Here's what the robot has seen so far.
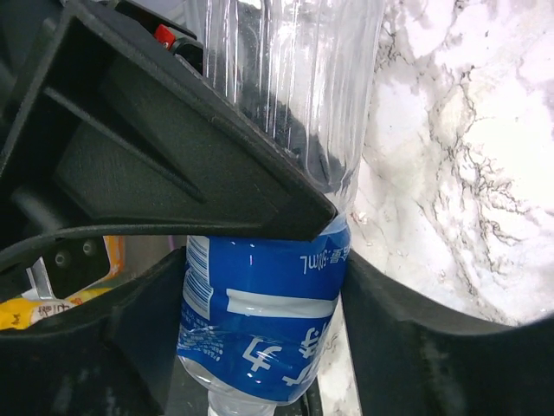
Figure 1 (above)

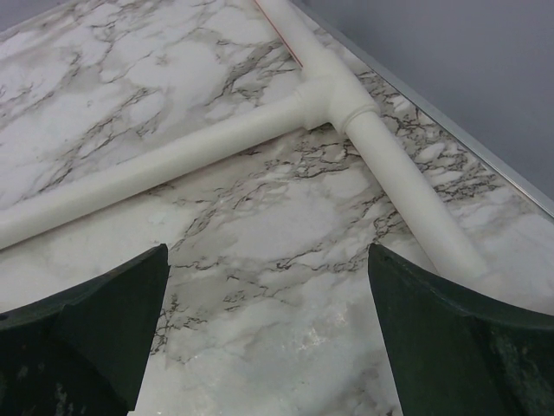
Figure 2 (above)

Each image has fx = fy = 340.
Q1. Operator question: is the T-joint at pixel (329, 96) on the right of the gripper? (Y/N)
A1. Y

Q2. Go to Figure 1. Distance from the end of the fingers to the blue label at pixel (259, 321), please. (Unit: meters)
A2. 0.04

